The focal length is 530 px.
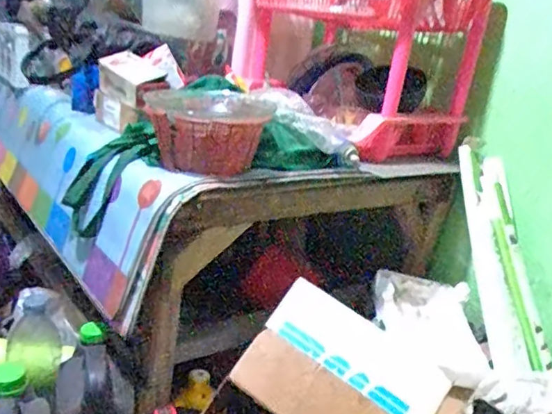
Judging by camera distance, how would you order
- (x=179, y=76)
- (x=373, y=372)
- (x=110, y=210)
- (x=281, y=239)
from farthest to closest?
(x=179, y=76), (x=281, y=239), (x=110, y=210), (x=373, y=372)

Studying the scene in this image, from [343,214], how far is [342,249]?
0.10 m

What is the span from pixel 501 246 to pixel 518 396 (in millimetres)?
273

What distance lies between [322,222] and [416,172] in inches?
8.82

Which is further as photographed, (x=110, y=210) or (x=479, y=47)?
(x=479, y=47)

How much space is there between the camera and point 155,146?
0.88 m

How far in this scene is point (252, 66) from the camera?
4.037ft

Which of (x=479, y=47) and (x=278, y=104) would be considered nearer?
(x=278, y=104)

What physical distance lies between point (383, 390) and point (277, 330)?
174 millimetres

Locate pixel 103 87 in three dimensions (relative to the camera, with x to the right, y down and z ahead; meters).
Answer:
(-0.350, -0.243, 1.051)

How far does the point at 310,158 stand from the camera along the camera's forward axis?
3.029 feet

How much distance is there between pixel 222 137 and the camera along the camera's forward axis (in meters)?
0.80

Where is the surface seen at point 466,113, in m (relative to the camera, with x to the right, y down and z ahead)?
(0.408, -0.201, 1.140)

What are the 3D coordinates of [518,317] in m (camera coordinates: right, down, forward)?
(0.457, 0.207, 1.008)

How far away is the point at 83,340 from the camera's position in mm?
886

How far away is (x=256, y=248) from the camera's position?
3.072 ft

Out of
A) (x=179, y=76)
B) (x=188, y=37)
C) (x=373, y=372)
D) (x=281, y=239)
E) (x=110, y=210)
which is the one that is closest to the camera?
(x=373, y=372)

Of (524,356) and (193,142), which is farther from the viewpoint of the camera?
(524,356)

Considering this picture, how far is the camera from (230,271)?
926mm

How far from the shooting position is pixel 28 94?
134.4 centimetres

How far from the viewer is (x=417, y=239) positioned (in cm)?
120.4

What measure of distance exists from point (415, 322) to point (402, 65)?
49.9cm

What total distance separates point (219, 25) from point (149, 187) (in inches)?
24.20
